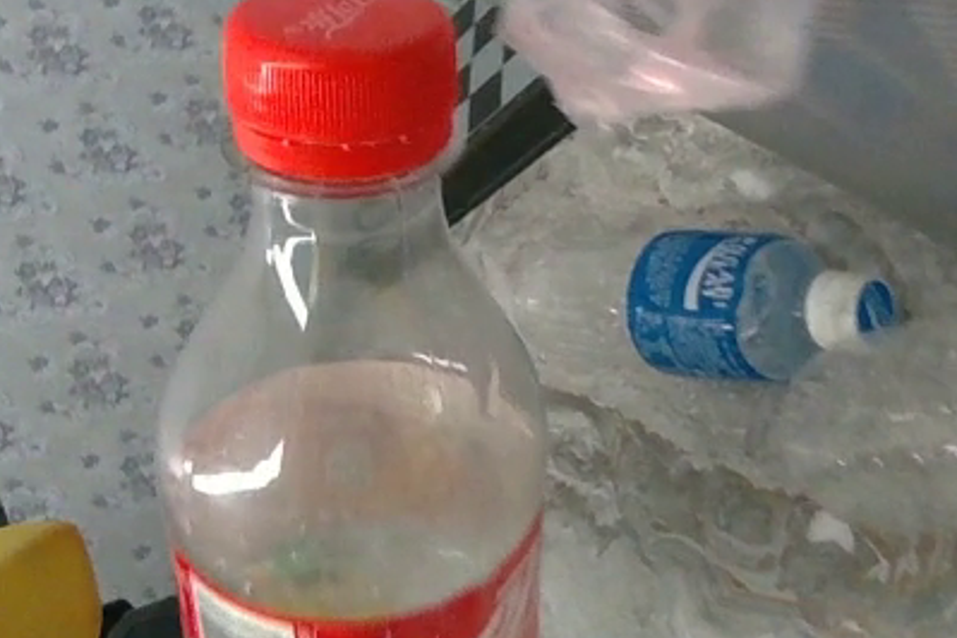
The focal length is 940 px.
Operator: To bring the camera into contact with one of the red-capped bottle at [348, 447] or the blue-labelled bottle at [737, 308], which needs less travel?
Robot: the red-capped bottle
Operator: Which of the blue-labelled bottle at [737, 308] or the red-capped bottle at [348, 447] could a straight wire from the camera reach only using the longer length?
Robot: the blue-labelled bottle
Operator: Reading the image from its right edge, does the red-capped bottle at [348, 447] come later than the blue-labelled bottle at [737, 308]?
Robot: yes
